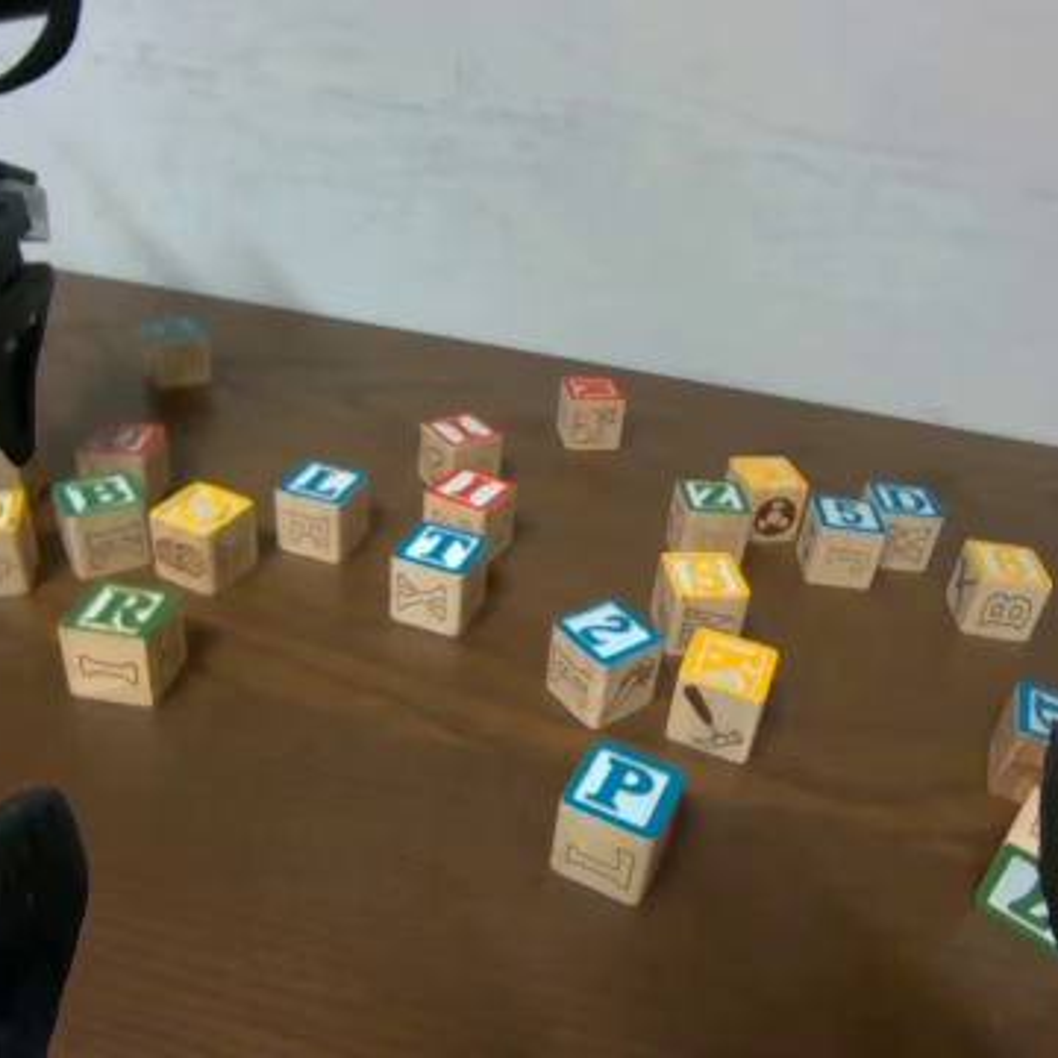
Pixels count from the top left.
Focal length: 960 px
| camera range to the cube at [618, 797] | 27.5 cm |
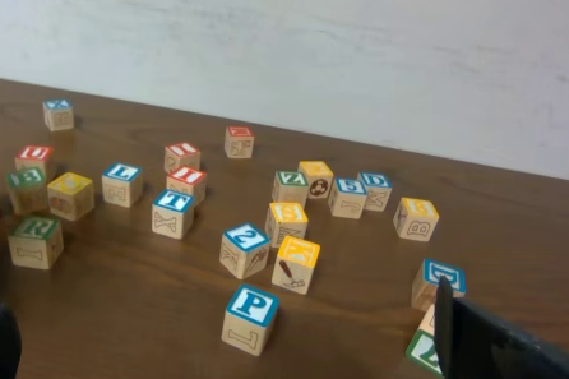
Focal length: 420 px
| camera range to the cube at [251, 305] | 27.8 cm |
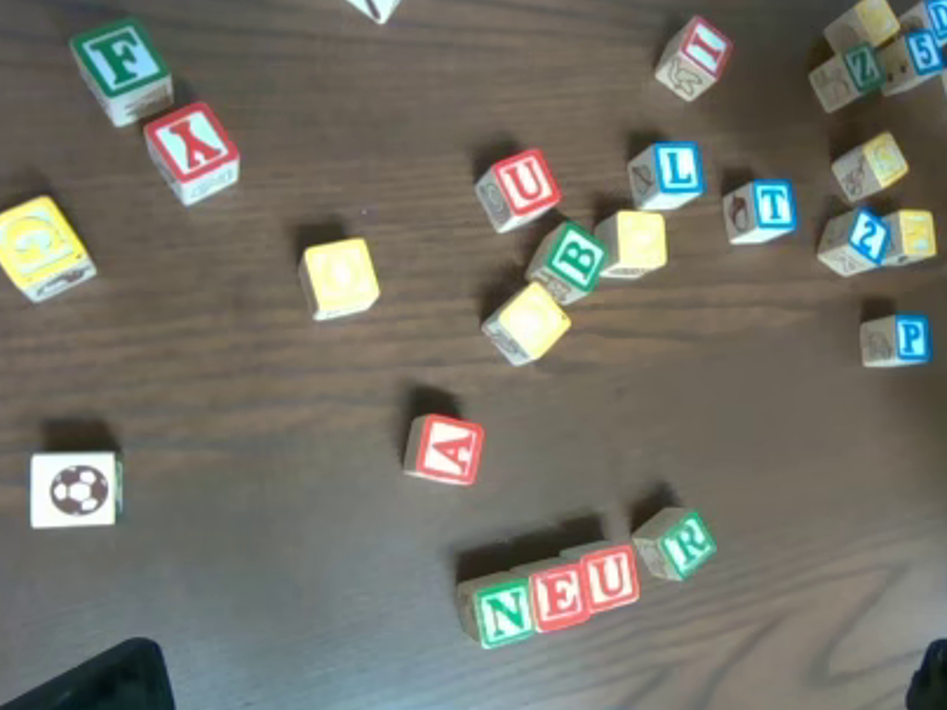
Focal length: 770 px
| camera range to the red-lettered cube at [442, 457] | 37.4 cm |
